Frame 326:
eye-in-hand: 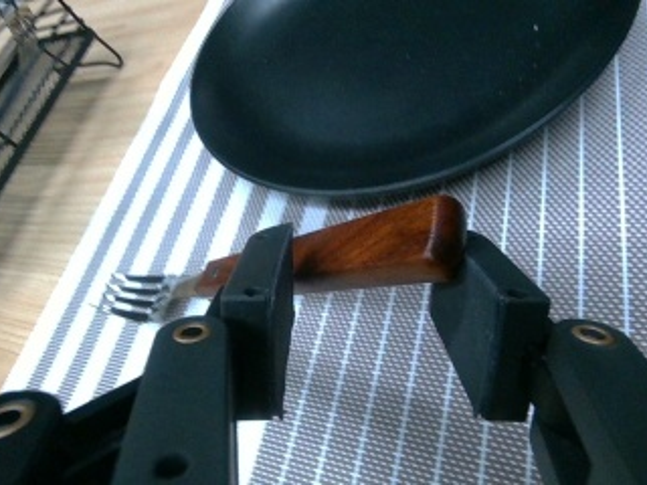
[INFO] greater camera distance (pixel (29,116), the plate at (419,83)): pixel (29,116)
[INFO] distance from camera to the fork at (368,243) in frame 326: 10 cm
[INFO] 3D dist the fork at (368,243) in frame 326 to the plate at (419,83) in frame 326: 14 cm
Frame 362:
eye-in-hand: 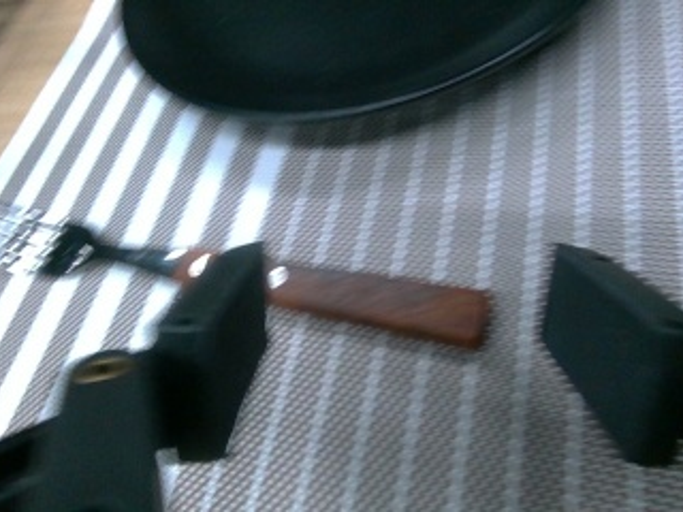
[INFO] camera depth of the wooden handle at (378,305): 13 cm
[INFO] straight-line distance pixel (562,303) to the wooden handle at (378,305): 5 cm
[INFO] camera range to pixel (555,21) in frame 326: 19 cm
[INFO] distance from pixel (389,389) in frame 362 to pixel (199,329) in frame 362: 7 cm
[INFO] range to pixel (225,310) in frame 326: 7 cm
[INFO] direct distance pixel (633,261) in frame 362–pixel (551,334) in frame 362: 5 cm
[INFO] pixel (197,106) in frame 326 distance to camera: 23 cm
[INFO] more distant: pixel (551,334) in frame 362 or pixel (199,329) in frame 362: pixel (551,334) in frame 362
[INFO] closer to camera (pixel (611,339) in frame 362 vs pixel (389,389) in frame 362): pixel (611,339) in frame 362
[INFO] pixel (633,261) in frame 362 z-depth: 12 cm
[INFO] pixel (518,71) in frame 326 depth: 19 cm
